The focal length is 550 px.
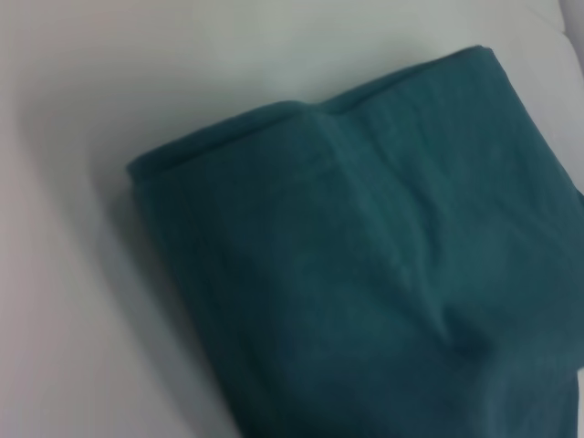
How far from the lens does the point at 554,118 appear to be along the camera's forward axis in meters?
0.52

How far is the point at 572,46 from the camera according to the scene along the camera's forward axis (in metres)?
0.66

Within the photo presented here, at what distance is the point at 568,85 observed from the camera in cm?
59.6

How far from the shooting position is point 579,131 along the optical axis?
1.884 ft

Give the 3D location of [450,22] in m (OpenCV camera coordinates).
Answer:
(0.117, -0.143, 0.401)

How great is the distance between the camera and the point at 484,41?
1.446 feet

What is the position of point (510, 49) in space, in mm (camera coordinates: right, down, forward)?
(194, -149, 484)

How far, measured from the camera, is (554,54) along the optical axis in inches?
23.15

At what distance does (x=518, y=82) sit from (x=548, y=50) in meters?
0.14

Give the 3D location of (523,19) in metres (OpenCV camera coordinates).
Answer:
(0.228, -0.194, 0.539)

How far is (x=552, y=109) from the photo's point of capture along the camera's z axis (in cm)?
52.5

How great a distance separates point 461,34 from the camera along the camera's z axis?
41.1cm

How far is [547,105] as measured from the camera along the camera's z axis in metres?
0.52
